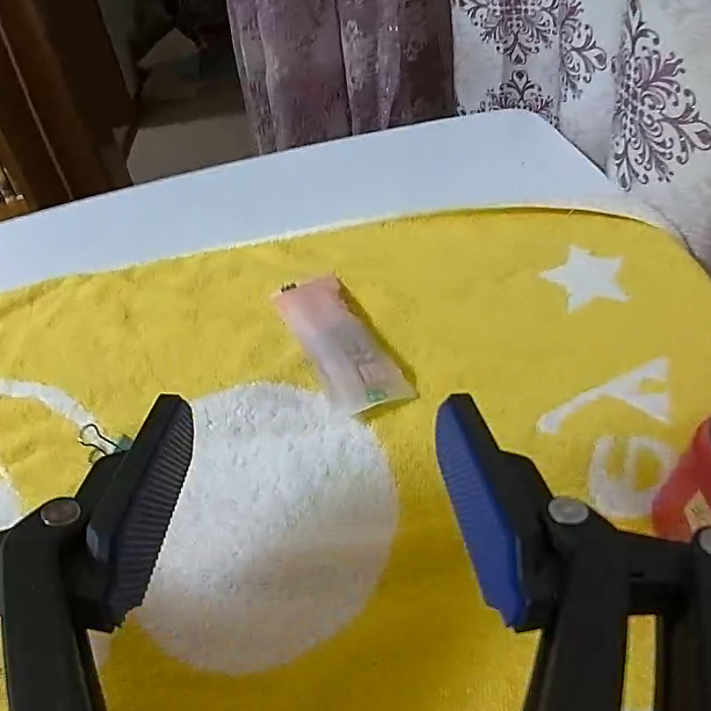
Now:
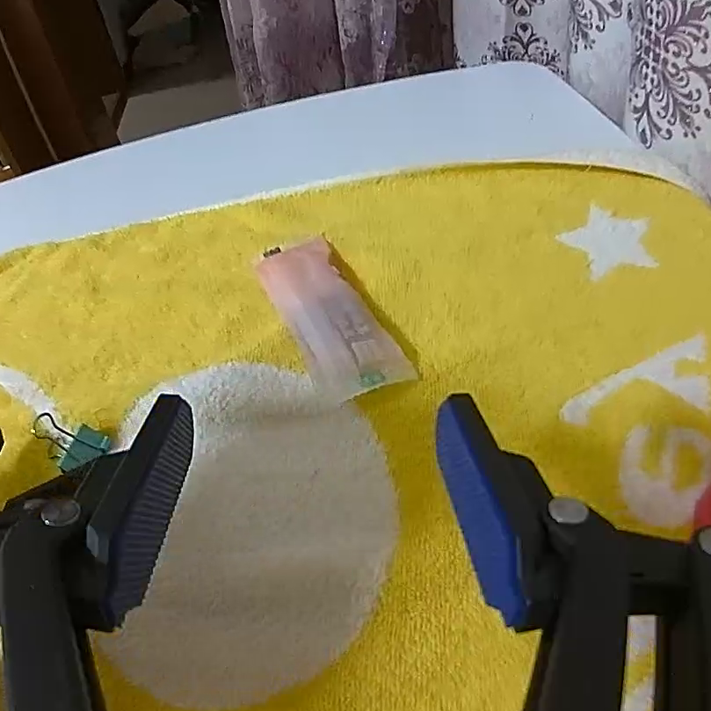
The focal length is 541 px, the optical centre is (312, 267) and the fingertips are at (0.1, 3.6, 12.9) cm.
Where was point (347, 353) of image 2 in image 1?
[356, 374]
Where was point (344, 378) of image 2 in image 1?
[354, 395]
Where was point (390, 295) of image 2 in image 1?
[391, 325]
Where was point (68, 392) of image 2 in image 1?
[107, 407]
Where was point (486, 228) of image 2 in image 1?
[477, 266]
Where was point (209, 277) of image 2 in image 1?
[232, 307]
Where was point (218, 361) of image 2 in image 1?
[242, 381]
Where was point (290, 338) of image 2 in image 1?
[305, 362]
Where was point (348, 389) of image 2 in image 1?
[356, 405]
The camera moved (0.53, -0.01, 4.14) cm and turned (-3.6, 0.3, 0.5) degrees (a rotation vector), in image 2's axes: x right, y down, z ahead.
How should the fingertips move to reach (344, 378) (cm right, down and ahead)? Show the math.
Same point in image 1: (354, 395)
Lens distortion: too large to triangulate
Estimated depth ≈ 22.3 cm
Right of the camera = (x − centre x) × depth ÷ focal length = (344 − 312) × 22.3 ÷ 541 = 1.3 cm
Down from the camera = (y − centre y) × depth ÷ focal length = (378 − 267) × 22.3 ÷ 541 = 4.6 cm
Offset = (right, down, depth) − fingertips = (1.3, 4.6, 22.3) − (0.1, 3.6, 12.9) = (1.2, 1.0, 9.4) cm
If I closed now, would that point be between the fingertips? no
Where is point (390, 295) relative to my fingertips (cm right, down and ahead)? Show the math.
Same point in image 1: (391, 325)
Lens distortion: small
Without the rotation = (391, 325) rotated by (3.6, -0.3, -0.5) degrees = (388, 290)
Shift in y = 290 − 295 = -5 px, too small to triangulate
Estimated depth ≈ 26.6 cm
Right of the camera = (x − centre x) × depth ÷ focal length = (390 − 312) × 26.6 ÷ 541 = 3.8 cm
Down from the camera = (y − centre y) × depth ÷ focal length = (295 − 267) × 26.6 ÷ 541 = 1.4 cm
Offset = (right, down, depth) − fingertips = (3.8, 1.4, 26.6) − (0.1, 3.6, 12.9) = (3.7, -2.2, 13.7) cm
If I closed now, would that point be between the fingertips? no
